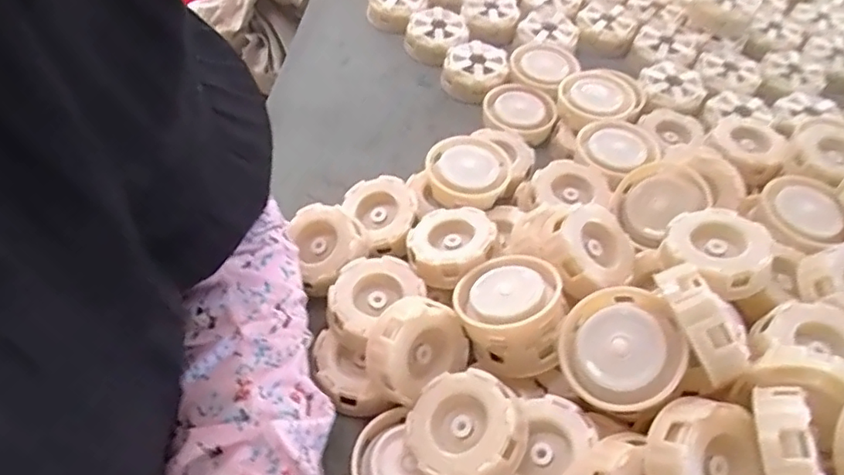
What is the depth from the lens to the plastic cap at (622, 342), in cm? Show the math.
Edges: (557, 349), (689, 349)
Physical size parallel to the image plane ≈ 6.9 cm
Size in pixels = 689 - 557 = 132 px
Focal length ≈ 610 px
Depth = focal length * physical size / size in pixels = 610 * 6.9 / 132 = 31.9 cm
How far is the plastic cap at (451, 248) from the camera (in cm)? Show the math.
Edges: (416, 272), (484, 212)
Physical size parallel to the image plane ≈ 6.1 cm
Size in pixels = sqrt((484 - 416)^2 + (272 - 212)^2) = 91 px
Depth = focal length * physical size / size in pixels = 610 * 6.1 / 91 = 40.9 cm
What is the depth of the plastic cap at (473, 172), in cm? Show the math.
Edges: (425, 172), (511, 172)
Physical size parallel to the image plane ≈ 6.5 cm
Size in pixels = 511 - 425 = 86 px
Depth = focal length * physical size / size in pixels = 610 * 6.5 / 86 = 46.1 cm
